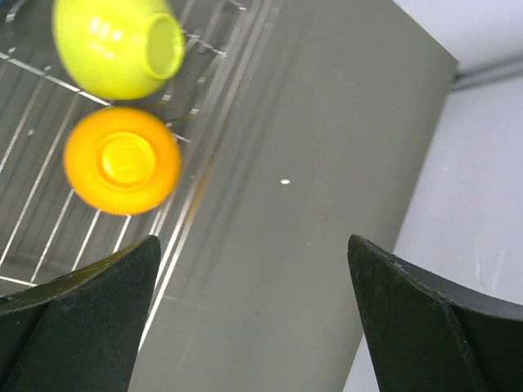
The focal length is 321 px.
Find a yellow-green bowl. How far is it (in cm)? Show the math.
Pixel: (115, 48)
Opposite edges: (56, 50), (184, 50)
Size in the image = 184 - 56 = 128 px
Actual size ≈ 10.1 cm
Distance from the camera = focal length * actual size / size in the image = 321 * 10.1 / 128 = 25.3 cm
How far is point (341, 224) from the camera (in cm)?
47.9
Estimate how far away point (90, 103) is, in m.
0.335
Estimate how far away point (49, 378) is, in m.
0.071
